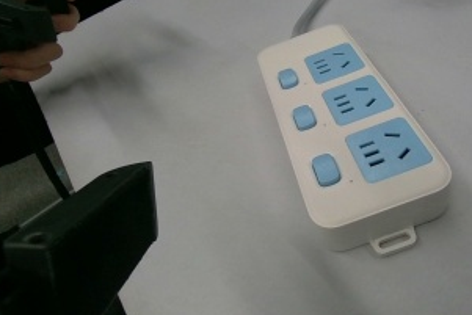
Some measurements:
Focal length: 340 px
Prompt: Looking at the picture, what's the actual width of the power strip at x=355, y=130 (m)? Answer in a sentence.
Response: In reality, the power strip at x=355, y=130 is 0.070 m wide.

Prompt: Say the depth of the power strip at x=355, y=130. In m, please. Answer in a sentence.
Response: The estimated depth of the power strip at x=355, y=130 from the camera is 0.188 m.

